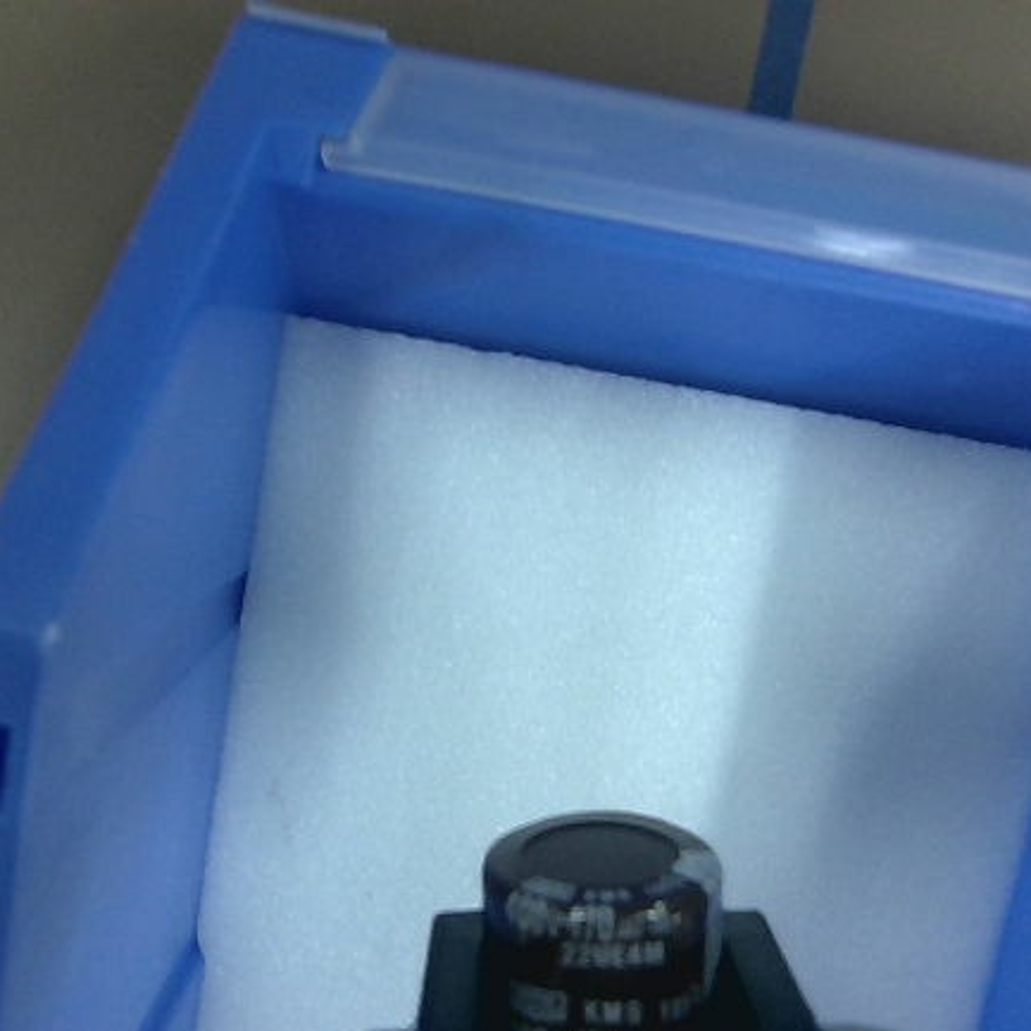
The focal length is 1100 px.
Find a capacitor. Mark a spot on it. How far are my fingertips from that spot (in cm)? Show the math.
Where the fingertips would meet: at (598, 978), depth ≈ 16.0 cm
Capacitor: at (601, 903), depth ≈ 13.1 cm
Forward = object depth − fingertip depth = 13.1 − 16.0 = -2.9 cm
Right of the fingertips ≈ -0.2 cm
Down from the fingertips ≈ -2.0 cm
Distance = √(forward² + right² + down²) = √((-2.9)² + (-0.2)² + (-2.0)²) = 3.5 cm
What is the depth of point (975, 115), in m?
0.26
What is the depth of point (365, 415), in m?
0.24
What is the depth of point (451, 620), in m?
0.24
